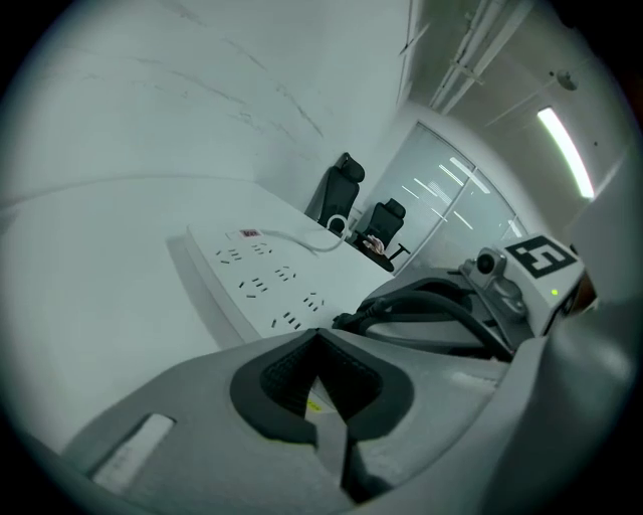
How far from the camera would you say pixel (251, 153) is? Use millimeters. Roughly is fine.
Around 393 millimetres.

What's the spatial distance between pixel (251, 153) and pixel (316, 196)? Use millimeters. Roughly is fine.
Approximately 784 millimetres.

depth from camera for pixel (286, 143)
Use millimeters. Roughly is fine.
Depth: 493 millimetres.

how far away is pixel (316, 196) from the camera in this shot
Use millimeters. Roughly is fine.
Pixel (316, 196) sits about 1141 millimetres away.

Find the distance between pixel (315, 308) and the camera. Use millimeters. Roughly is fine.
About 140 millimetres from the camera.

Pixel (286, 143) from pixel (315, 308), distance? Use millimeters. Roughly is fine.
Somewhere around 608 millimetres.

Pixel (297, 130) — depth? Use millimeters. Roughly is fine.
489 millimetres from the camera.

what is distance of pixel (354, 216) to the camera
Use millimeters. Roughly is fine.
Close to 2328 millimetres.

